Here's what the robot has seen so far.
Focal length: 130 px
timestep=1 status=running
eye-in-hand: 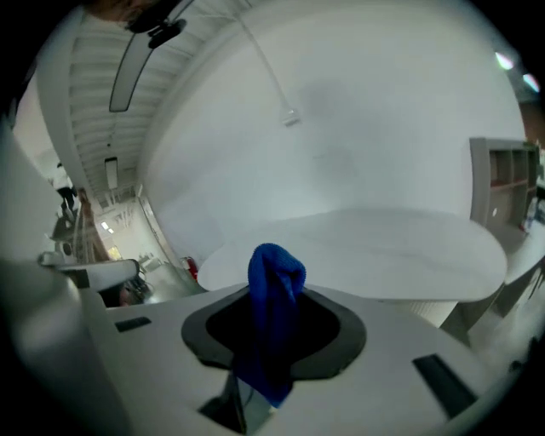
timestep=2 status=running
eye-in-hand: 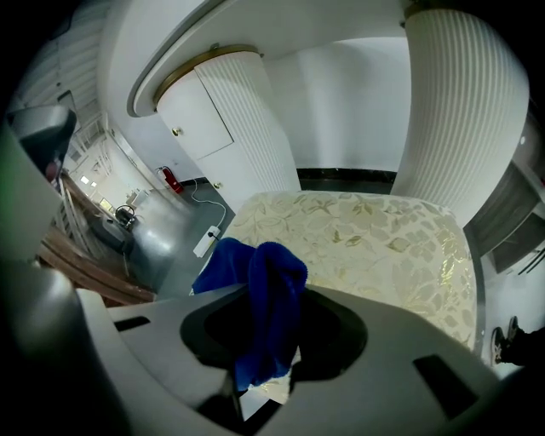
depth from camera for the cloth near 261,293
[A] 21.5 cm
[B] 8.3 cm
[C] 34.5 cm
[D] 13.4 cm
B

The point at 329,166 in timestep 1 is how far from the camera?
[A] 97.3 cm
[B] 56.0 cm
B

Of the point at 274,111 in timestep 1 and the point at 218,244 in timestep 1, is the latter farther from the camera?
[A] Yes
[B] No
A

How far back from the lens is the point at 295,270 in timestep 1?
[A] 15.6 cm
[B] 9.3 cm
B

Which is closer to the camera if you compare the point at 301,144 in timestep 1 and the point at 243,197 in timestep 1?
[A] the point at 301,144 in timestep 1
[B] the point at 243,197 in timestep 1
A

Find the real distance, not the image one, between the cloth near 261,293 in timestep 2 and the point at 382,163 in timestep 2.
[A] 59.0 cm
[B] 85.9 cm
B

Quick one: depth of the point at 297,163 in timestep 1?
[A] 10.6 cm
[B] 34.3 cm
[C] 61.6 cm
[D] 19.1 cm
C

